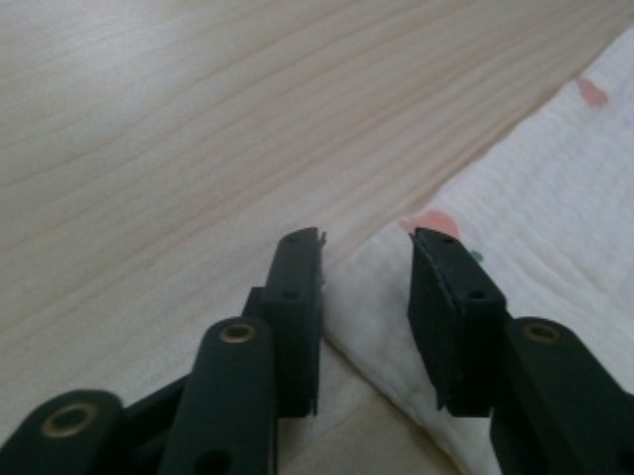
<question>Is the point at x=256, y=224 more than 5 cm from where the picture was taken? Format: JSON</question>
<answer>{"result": true}</answer>
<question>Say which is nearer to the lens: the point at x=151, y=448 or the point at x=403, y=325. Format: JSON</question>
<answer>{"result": "point at x=151, y=448"}</answer>
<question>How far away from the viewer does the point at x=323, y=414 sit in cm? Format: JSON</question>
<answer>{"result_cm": 10.2}</answer>
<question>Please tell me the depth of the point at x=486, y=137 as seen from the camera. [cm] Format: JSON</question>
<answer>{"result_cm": 15.3}</answer>
